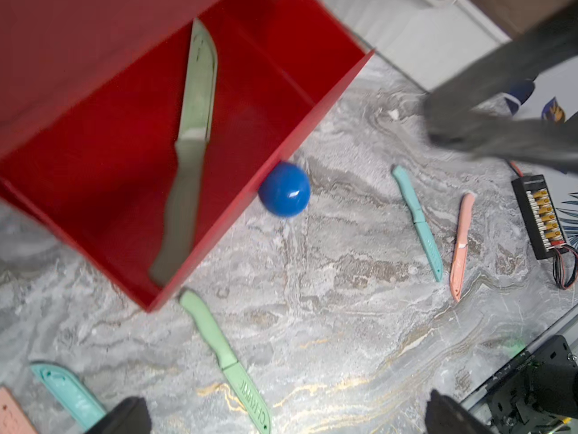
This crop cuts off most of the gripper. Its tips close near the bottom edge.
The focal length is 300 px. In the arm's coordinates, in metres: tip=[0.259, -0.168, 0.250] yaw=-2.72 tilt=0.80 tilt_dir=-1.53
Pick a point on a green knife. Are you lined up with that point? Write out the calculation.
Green knife: at (247, 392)
Where the gripper would land if lowered straight down: (208, 356)
Offset right in the picture ≈ 0.040 m
Offset up in the picture ≈ -0.035 m
Picture right, in the arm's axes = (cos(yaw), sin(yaw)) = (cos(-2.72), sin(-2.72)) = (-0.912, -0.409)
Picture up, in the arm's axes = (-sin(yaw), cos(yaw)) = (0.409, -0.912)
Move = offset right × picture right + offset up × picture up = 0.040 × (-0.912, -0.409) + (-0.035) × (0.409, -0.912) = (-0.051, 0.016) m
New position = tip + move = (0.259, -0.168) + (-0.051, 0.016) = (0.208, -0.152) m
Distance to move = √((-0.051)² + 0.016²) = 0.053 m
Lined up (within 0.02 m)? 0.053 ≥ 0.02, so no
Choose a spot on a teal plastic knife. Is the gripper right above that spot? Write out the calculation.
Teal plastic knife: at (398, 173)
Where the gripper would land if lowered straight down: (208, 356)
Offset right in the picture ≈ 0.256 m
Offset up in the picture ≈ 0.233 m
Picture right, in the arm's axes = (cos(yaw), sin(yaw)) = (cos(-2.72), sin(-2.72)) = (-0.912, -0.409)
Picture up, in the arm's axes = (-sin(yaw), cos(yaw)) = (0.409, -0.912)
Move = offset right × picture right + offset up × picture up = 0.256 × (-0.912, -0.409) + 0.233 × (0.409, -0.912) = (-0.138, -0.317) m
New position = tip + move = (0.259, -0.168) + (-0.138, -0.317) = (0.121, -0.485) m
Distance to move = √((-0.138)² + (-0.317)²) = 0.346 m
Lined up (within 0.02 m)? 0.346 ≥ 0.02, so no
